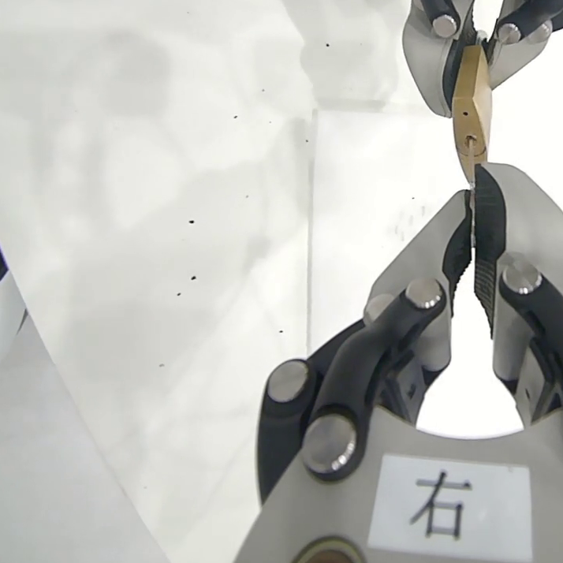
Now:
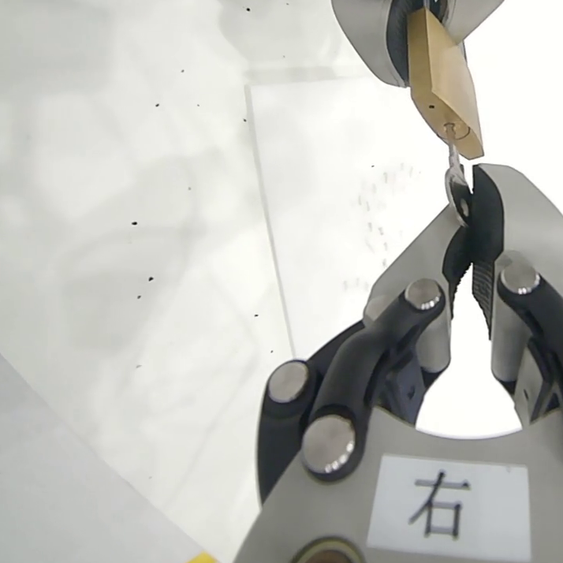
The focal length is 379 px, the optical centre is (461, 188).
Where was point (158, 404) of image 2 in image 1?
[172, 407]
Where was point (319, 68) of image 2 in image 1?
[379, 103]
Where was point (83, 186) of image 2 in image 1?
[156, 180]
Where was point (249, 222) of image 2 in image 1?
[293, 237]
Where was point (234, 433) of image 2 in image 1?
[238, 453]
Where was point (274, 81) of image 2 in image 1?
[338, 110]
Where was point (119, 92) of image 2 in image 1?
[205, 101]
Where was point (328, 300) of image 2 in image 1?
hidden
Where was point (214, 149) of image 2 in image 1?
[276, 163]
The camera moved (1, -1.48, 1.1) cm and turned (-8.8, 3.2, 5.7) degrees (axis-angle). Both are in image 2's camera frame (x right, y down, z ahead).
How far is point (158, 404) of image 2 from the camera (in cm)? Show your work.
Match in image 1: (172, 407)
Lens distortion: too large to triangulate
Depth by eye: about 22.3 cm
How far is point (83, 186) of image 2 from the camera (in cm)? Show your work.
Match in image 1: (156, 180)
Lens distortion: too large to triangulate
Depth by eye: about 16.5 cm
